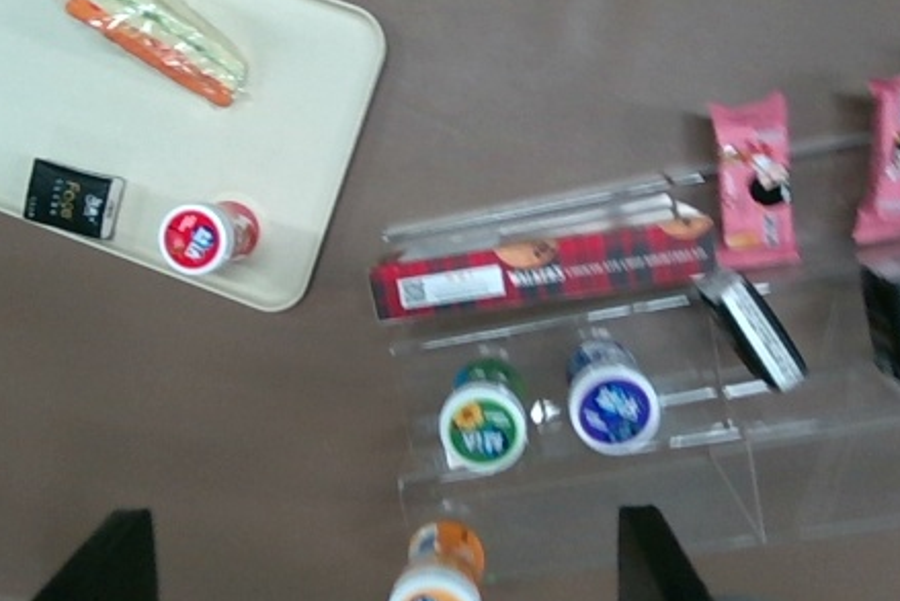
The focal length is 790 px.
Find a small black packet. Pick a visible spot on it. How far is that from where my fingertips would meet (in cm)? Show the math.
Where the fingertips would meet: at (394, 514), depth ≈ 15.5 cm
Small black packet: at (68, 199), depth ≈ 66.3 cm
Ahead = object depth − fingertip depth = 66.3 − 15.5 = 50.8 cm
Right of the fingertips ≈ -30.6 cm
Down from the fingertips ≈ -9.0 cm
Straight-line distance = √(ahead² + right² + down²) = √(50.8² + (-30.6)² + (-9.0)²) = 60.0 cm
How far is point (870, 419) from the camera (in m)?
0.631
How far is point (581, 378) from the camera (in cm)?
49.1
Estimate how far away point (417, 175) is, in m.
0.656
